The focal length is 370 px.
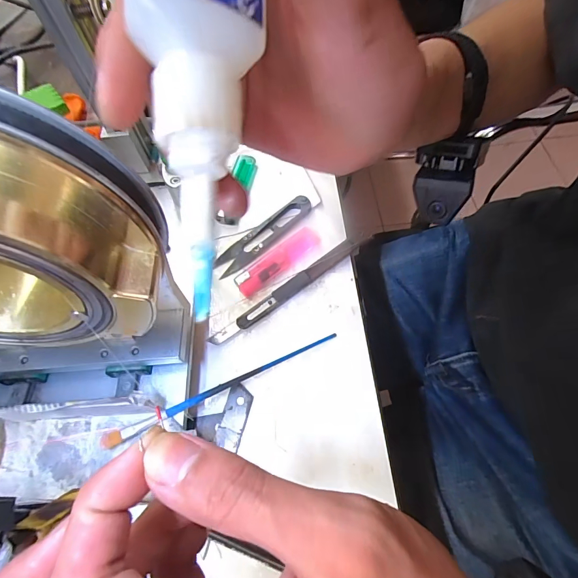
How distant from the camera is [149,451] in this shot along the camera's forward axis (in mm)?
106

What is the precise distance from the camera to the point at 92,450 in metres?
0.221

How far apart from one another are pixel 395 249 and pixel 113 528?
1.365 feet

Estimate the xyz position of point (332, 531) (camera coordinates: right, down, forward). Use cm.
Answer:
(1.0, 5.9, 8.8)

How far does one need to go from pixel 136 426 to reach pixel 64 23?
261mm

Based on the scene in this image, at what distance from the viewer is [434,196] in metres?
0.223

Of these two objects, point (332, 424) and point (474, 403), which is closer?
point (332, 424)

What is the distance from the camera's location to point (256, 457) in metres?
0.236

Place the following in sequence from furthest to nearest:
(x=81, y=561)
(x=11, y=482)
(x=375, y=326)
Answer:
(x=375, y=326) → (x=11, y=482) → (x=81, y=561)

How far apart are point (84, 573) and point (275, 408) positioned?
0.168 metres

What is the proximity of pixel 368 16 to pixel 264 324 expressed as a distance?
0.207 meters

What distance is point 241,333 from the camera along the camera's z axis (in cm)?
27.6

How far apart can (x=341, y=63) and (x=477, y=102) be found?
13.9cm

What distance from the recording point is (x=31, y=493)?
207 mm

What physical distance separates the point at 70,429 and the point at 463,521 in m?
0.317

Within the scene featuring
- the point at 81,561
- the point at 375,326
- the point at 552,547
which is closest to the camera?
the point at 81,561

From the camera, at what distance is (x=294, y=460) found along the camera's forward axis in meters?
0.233

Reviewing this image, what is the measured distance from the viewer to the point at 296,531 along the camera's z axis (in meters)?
0.089

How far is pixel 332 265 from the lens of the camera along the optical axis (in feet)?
0.981

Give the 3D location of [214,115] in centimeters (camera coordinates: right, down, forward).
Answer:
(-1.7, -4.1, 8.6)

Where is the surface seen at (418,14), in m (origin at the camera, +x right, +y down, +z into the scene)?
(0.295, -0.622, 0.830)

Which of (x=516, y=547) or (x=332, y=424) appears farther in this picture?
(x=516, y=547)

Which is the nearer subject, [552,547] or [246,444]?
[246,444]
